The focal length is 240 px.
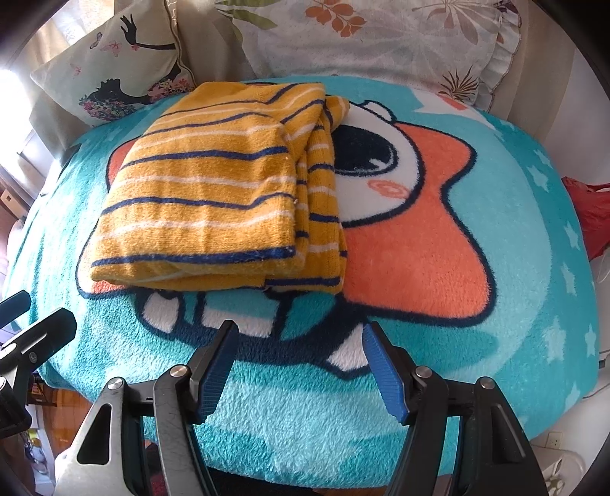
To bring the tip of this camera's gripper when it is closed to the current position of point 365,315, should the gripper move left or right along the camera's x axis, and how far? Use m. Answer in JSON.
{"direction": "right", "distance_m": 0.043}

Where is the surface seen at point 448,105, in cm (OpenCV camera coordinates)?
(23.8, -25.5, 26.2)

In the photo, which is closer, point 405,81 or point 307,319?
point 307,319

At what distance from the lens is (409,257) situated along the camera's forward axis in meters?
0.17

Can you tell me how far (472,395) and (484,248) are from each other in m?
0.17

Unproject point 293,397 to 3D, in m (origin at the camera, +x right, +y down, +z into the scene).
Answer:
(-0.005, 0.090, 0.136)

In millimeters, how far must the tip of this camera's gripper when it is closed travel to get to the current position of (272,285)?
38

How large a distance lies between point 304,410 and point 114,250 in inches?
7.13

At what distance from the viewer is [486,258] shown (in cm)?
16.5

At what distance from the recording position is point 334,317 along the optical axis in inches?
6.19

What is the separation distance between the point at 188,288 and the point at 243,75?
429mm

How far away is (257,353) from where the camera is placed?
14.9cm

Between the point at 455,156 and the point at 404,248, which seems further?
the point at 455,156

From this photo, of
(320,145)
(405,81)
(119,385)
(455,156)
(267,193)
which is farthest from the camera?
(405,81)

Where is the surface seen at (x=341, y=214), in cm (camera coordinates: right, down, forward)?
(3.3, -3.9, 19.1)

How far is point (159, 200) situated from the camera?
0.13m

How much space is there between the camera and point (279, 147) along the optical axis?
5.49 inches

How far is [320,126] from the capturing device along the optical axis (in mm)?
172

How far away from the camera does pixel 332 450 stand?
0.12 m

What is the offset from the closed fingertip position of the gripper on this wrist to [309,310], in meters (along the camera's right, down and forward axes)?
(0.004, -0.003, 0.031)

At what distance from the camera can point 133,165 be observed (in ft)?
0.48

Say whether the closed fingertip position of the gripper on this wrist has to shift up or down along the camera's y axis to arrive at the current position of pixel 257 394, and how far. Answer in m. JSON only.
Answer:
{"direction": "down", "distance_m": 0.052}

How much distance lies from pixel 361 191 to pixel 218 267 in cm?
14.4

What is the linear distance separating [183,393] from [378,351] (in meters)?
0.08

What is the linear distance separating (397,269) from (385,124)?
19.6 cm

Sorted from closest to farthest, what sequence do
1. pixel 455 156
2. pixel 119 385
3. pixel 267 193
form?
pixel 119 385, pixel 267 193, pixel 455 156
